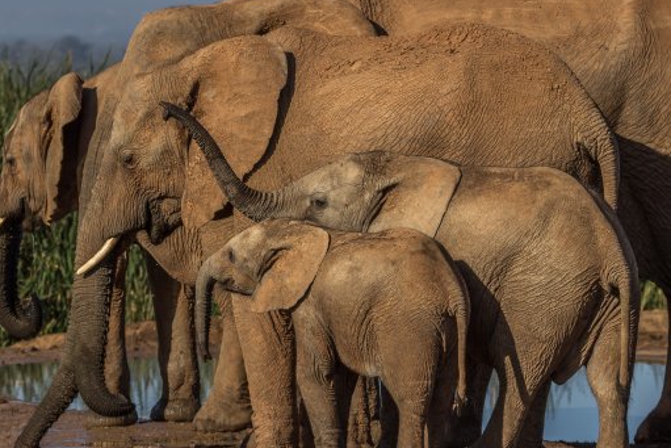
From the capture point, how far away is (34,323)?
22138 mm

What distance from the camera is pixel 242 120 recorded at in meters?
17.3

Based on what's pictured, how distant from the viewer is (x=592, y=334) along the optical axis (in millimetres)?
15463

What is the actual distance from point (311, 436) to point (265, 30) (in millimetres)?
2914

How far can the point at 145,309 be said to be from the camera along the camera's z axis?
27.7 metres

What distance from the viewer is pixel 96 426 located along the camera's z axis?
2047cm

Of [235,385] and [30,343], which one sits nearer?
[235,385]

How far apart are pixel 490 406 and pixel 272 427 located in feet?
18.5

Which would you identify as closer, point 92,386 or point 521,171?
point 521,171

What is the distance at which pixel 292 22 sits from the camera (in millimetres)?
19124

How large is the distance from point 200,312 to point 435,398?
113 centimetres

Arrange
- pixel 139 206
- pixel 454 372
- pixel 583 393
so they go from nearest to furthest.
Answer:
pixel 454 372, pixel 139 206, pixel 583 393

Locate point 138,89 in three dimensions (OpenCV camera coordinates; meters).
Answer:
(-0.84, -0.57, 18.15)

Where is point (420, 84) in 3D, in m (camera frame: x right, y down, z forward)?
(0.33, -0.54, 16.64)

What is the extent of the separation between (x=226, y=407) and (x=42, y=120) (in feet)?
10.2

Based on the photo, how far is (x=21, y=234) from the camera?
2325 cm

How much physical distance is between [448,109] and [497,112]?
196mm

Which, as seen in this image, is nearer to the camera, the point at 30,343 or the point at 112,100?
the point at 112,100

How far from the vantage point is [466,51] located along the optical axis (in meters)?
16.7

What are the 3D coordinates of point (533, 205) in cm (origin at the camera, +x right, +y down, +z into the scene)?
(70, -7, 1513)

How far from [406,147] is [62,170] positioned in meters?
5.95

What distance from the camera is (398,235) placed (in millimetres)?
15079

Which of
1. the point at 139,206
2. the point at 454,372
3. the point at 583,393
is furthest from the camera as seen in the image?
the point at 583,393
